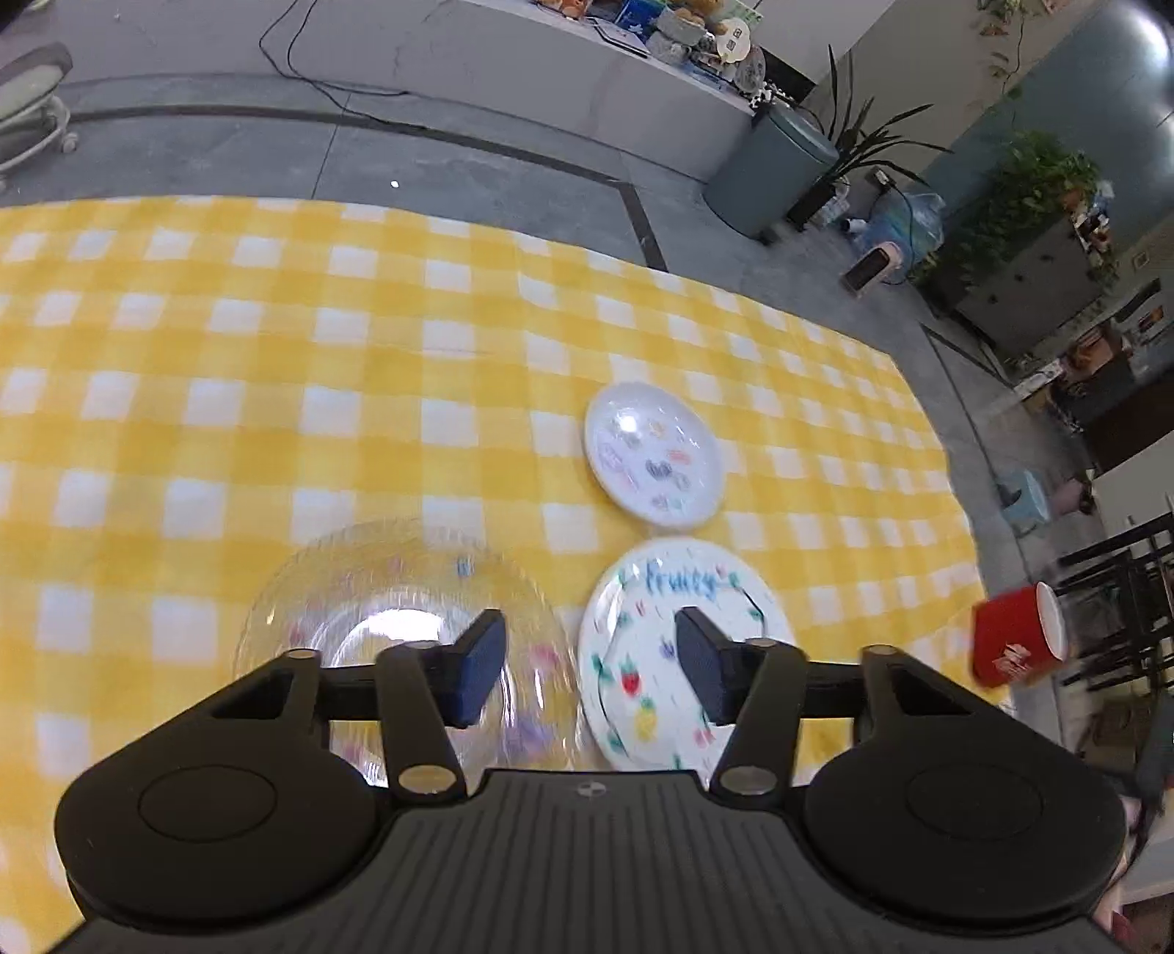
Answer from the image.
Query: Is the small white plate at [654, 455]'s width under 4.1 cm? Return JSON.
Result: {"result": false}
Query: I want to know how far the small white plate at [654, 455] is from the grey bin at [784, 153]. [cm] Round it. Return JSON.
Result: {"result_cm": 139}
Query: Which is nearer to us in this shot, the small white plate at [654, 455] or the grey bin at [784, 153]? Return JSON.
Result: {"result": "small white plate"}
